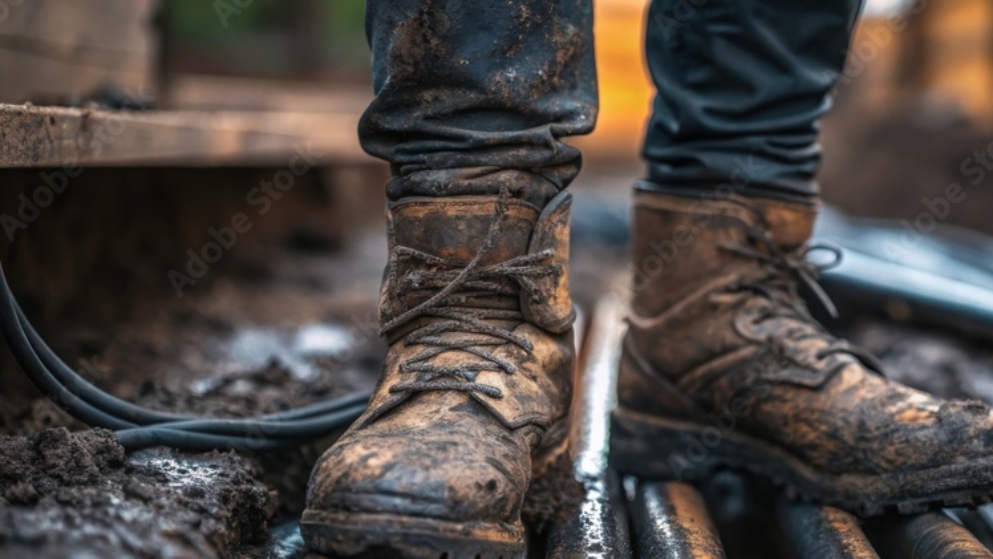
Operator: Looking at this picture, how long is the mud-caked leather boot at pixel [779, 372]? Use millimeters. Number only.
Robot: 289
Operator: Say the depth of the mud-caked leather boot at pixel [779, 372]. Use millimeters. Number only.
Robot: 796
